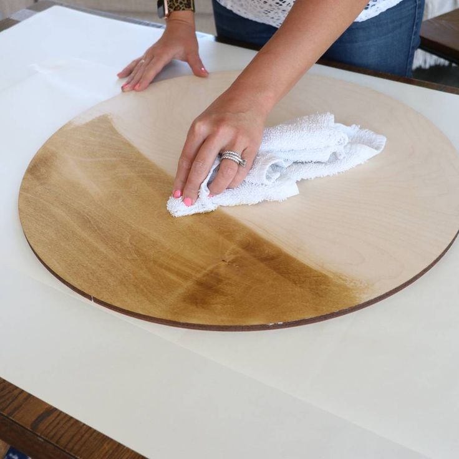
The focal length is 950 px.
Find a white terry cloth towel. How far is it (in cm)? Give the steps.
Pixel: (290, 161)
Opposite edges: (169, 210), (382, 135)
Apparent span = √((382 − 169)² + (210 − 135)²) = 226 px
Physical span ≈ 34.0 cm
Depth = focal length × physical span ÷ apparent span = 950 × 34.0 ÷ 226 = 142.9 cm
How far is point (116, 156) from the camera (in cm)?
150.3
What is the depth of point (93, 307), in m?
1.26
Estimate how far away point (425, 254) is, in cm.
128.3
